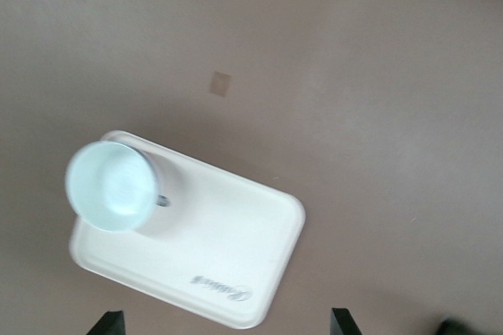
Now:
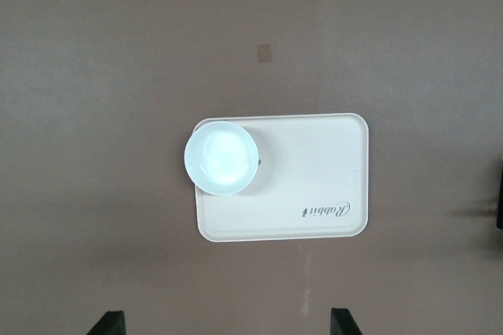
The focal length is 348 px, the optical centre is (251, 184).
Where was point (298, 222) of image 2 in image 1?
[184, 286]
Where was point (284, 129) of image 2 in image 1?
[208, 179]
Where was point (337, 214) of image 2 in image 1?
[231, 297]
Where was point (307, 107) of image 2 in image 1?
[245, 166]
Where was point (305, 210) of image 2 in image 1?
[197, 278]
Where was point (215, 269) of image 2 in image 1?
[76, 295]
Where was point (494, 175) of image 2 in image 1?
[425, 331]
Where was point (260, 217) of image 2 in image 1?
[144, 262]
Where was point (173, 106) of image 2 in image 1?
[93, 99]
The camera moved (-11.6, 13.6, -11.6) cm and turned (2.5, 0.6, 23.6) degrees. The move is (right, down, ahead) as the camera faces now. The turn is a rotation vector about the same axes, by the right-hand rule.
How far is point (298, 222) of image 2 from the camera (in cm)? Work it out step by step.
Same point in image 1: (184, 286)
Lens distortion: small
Without the rotation = (184, 286) rotated by (-2.5, -0.6, -23.6) degrees = (230, 322)
Shift in y = 322 - 222 = 100 px
Pixels from centre = 322 - 184 = 138 px
Depth = (focal length * move down - pixels from centre * move ahead) / shift = (348 * 13.6 - 138 * (-11.6)) / 100 = (4732.8 - (-1600.8)) / 100 = 6333.6 / 100 = 63.3 cm
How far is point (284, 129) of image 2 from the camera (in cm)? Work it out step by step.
Same point in image 1: (208, 179)
Lens distortion: small
Without the rotation = (208, 179) rotated by (-2.5, -0.6, -23.6) degrees = (209, 212)
Shift in y = 212 - 129 = 83 px
Pixels from centre = 212 - 184 = 28 px
Depth = (focal length * move down - pixels from centre * move ahead) / shift = (348 * 13.6 - 28 * (-11.6)) / 83 = (4732.8 - (-324.8)) / 83 = 5057.6 / 83 = 60.9 cm
